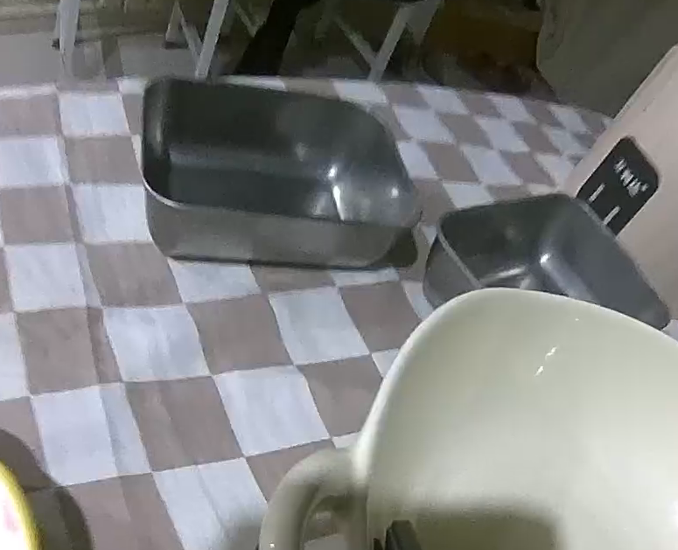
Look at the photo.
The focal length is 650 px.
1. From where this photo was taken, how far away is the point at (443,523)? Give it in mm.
Roughly 174 mm.
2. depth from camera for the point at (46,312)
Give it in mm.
About 261 mm.
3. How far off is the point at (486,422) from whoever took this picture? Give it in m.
I'd estimate 0.189 m.
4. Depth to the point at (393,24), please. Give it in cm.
Roughly 181.2 cm from the viewpoint.
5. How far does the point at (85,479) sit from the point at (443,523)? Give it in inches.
They're about 5.2 in apart.
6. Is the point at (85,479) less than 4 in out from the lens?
no
